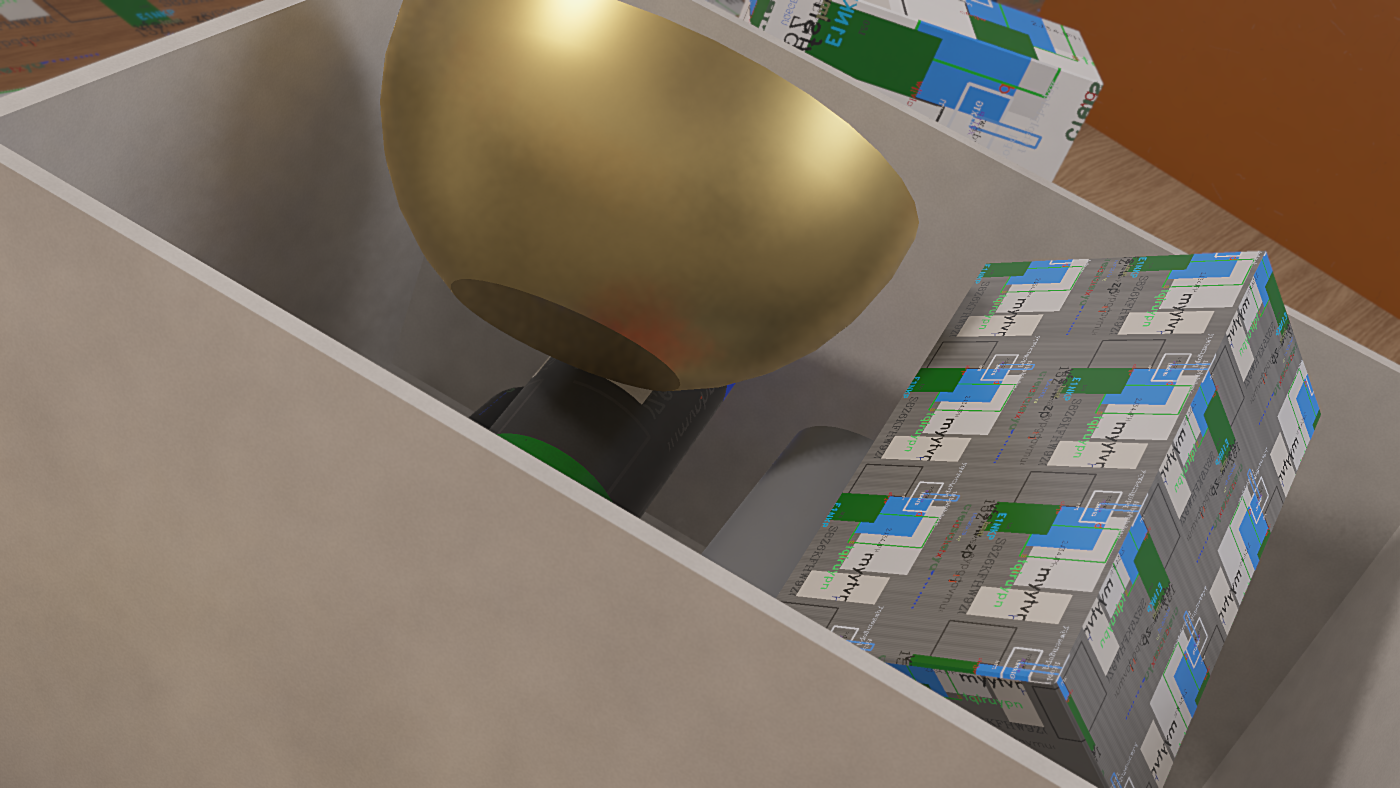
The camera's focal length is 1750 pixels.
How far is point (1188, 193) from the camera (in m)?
1.287
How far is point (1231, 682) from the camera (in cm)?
67.8
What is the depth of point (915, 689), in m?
0.379
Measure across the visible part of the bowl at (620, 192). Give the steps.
Actual size ≈ 16.1 cm
Edge pixels: (382, 85), (868, 304)
Apparent size = √((868 - 382)² + (304 - 85)²) = 533 px
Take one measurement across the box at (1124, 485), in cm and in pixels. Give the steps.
Actual size ≈ 11.4 cm
Edge pixels: (921, 366), (1256, 563)
Apparent size = √((1256 - 921)² + (563 - 366)²) = 389 px
